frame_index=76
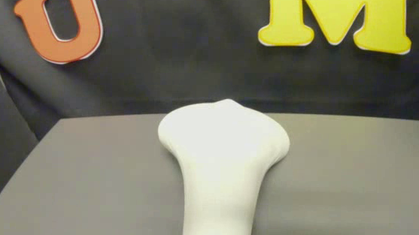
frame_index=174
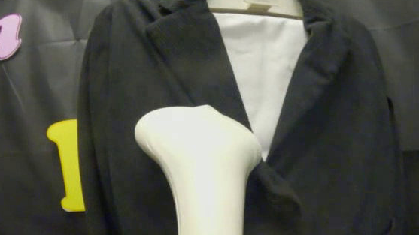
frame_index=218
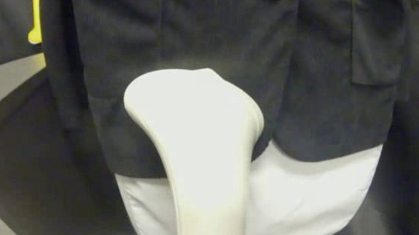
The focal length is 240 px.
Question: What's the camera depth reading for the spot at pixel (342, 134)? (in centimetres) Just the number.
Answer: 22.3

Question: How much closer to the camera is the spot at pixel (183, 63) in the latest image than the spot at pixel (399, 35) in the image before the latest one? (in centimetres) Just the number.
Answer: 25.8

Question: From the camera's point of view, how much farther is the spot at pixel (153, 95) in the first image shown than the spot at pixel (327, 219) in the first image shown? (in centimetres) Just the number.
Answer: 44.3

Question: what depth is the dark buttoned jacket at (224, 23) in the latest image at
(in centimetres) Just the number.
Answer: 18.0

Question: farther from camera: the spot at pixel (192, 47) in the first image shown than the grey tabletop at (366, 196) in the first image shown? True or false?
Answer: true

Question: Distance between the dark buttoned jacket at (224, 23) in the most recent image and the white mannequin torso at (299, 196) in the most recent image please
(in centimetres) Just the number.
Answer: 20.8

